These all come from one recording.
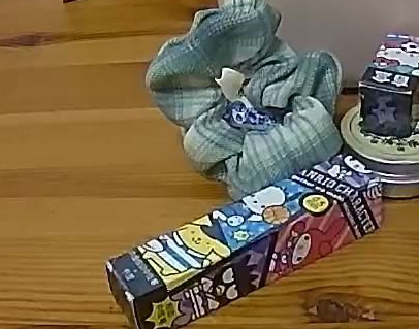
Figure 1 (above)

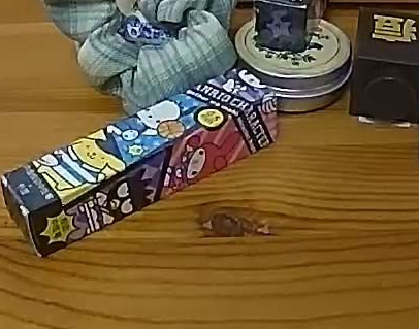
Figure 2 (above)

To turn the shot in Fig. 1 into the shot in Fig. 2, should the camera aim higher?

No.

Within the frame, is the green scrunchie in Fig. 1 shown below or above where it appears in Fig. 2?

Below.

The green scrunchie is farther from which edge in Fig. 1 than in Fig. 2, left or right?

Left.

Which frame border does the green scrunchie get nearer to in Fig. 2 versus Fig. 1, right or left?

Left.

